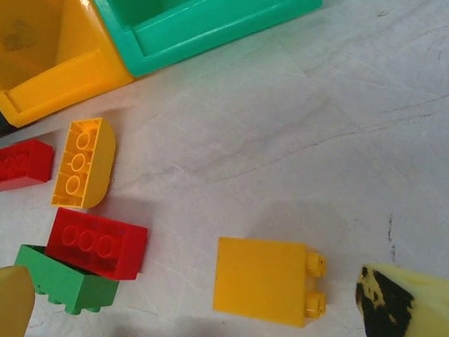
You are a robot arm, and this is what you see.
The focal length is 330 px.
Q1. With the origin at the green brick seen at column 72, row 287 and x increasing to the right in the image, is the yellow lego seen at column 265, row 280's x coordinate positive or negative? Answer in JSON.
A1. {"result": "positive"}

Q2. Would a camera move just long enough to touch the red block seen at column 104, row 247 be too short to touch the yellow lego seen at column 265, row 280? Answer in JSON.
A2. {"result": "no"}

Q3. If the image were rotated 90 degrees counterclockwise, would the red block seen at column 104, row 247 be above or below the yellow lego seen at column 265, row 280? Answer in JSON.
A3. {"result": "below"}

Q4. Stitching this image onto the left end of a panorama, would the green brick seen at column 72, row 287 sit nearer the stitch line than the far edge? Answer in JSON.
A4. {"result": "no"}

